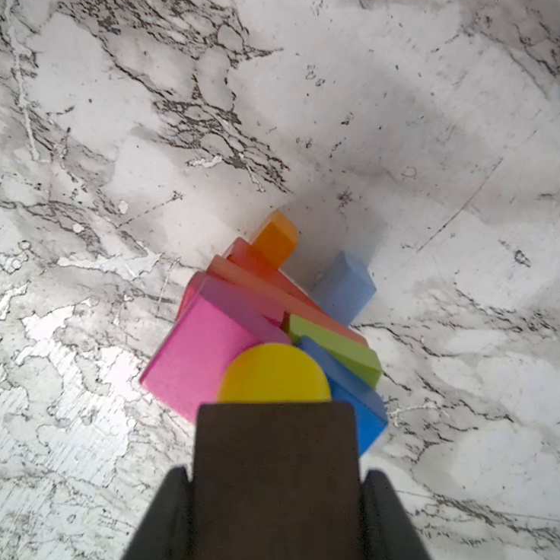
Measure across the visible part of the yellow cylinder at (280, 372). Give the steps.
Physical span ≈ 2.5 cm
Edge pixels: (224, 374), (323, 372)
Span in pixels = √((323 − 224)² + (374 − 372)²) = 99 px
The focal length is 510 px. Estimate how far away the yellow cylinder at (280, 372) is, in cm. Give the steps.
Depth = focal length × physical span ÷ span in pixels = 510 × 2.5 ÷ 99 = 12.9 cm
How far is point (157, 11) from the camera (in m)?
0.222
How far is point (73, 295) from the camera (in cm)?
24.3
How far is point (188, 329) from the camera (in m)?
0.134
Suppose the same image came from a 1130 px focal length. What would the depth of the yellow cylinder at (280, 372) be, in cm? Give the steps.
Depth = focal length × physical span ÷ span in pixels = 1130 × 2.5 ÷ 99 = 28.5 cm
